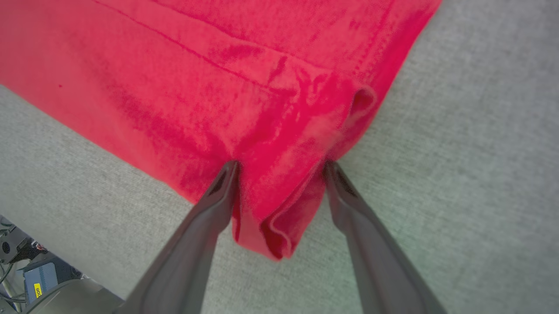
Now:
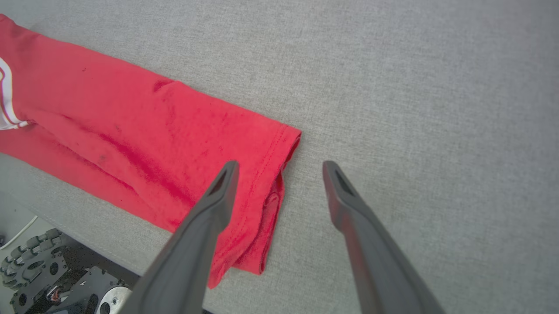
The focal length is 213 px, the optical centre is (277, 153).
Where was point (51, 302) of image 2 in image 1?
[37, 250]
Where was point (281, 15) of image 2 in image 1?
out of view
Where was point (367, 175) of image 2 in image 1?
[493, 245]
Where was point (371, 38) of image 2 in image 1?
out of view
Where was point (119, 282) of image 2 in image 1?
hidden
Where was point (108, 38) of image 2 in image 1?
out of view
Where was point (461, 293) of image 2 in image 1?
out of view
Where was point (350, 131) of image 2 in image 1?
[491, 157]
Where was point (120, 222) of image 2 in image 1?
[68, 238]
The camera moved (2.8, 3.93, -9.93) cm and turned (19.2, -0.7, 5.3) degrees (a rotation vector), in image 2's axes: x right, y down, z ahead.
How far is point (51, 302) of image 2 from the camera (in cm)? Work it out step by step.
Match in image 1: (37, 250)
Lens distortion: too large to triangulate
Depth ≈ 39.5 cm
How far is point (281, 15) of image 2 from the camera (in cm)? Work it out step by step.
Match in image 1: out of view, so can't triangulate
Depth ≈ 21.5 cm
